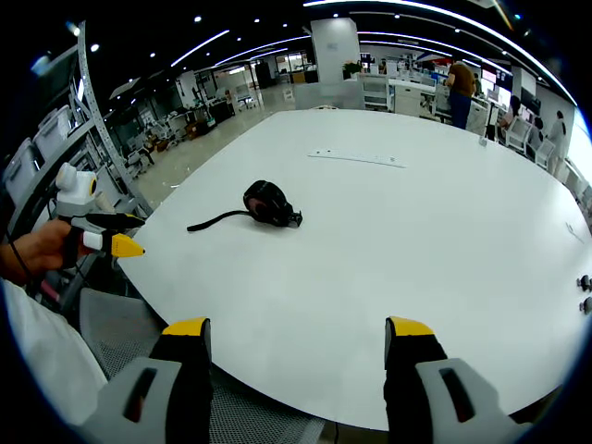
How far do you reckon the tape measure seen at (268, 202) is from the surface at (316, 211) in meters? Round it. Around 0.11 metres.
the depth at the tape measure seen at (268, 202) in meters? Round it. Around 0.35 metres.
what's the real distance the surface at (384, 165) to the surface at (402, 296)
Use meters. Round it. Around 0.38 metres.
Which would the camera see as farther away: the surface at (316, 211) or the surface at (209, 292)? The surface at (316, 211).
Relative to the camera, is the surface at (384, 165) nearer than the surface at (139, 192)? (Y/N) Y.
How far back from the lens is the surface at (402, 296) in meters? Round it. Around 0.25 metres.
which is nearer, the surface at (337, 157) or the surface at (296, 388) The surface at (296, 388).
